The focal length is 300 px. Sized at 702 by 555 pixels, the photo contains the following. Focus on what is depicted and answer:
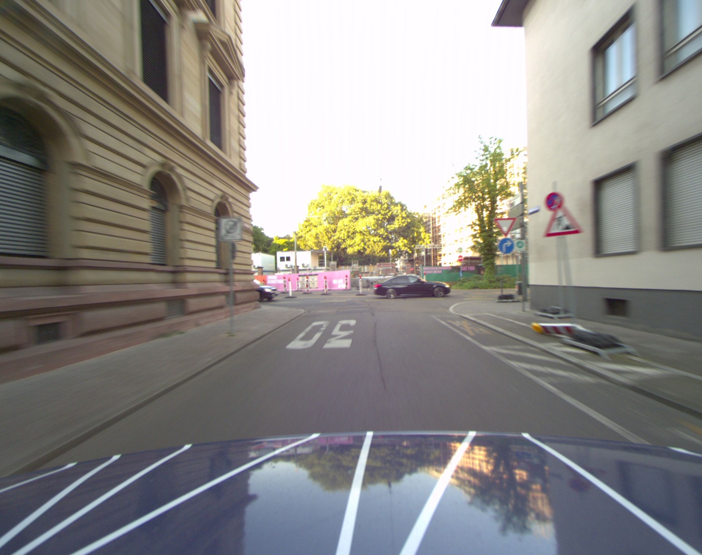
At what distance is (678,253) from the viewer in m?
5.56

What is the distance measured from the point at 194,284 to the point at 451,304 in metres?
12.2

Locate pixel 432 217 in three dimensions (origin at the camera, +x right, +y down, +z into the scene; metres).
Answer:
(18.34, -13.20, 65.98)

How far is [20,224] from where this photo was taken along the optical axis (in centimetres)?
561

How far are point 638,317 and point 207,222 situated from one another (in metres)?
12.5

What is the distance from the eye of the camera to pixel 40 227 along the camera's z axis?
5914mm

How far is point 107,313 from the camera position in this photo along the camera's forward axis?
6.57m

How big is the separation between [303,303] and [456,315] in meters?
9.79

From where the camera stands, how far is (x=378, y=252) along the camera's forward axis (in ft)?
182

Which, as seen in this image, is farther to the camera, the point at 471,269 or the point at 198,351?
the point at 471,269

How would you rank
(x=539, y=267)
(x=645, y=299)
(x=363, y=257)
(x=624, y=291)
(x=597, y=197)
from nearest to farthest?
1. (x=645, y=299)
2. (x=624, y=291)
3. (x=597, y=197)
4. (x=539, y=267)
5. (x=363, y=257)

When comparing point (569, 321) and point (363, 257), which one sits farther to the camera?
point (363, 257)

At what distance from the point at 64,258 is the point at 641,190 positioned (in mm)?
11689

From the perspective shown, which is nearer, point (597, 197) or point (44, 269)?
point (44, 269)

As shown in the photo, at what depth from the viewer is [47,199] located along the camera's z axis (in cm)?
596

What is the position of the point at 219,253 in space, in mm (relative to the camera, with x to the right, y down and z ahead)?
(-5146, -956, 12426)

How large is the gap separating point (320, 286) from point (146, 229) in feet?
83.3

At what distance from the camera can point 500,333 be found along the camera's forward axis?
7.99 m

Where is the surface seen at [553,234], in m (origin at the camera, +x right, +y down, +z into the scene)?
(4.07, -0.85, 5.80)

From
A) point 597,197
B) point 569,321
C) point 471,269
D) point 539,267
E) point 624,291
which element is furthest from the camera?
point 471,269

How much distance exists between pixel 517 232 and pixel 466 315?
5931 millimetres

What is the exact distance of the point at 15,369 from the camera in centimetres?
479

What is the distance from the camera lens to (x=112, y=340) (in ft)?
21.5
